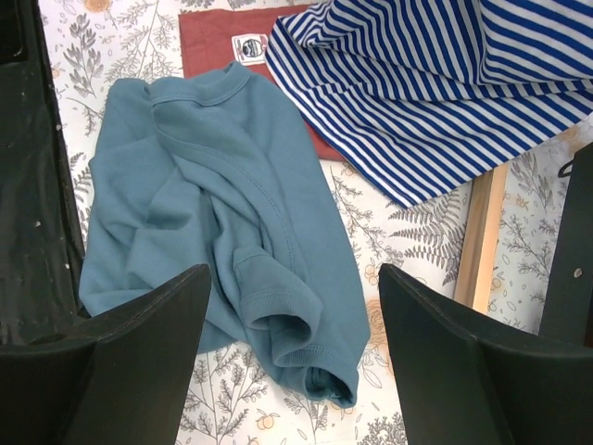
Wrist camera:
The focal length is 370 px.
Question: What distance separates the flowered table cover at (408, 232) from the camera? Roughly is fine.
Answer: Estimated at 36 centimetres.

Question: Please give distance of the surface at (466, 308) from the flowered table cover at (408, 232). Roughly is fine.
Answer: That's roughly 27 centimetres.

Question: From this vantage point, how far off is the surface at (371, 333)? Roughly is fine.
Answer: It's 33 centimetres away.

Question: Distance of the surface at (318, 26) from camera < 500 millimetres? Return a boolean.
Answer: True

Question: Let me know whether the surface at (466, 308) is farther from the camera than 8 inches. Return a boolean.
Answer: False

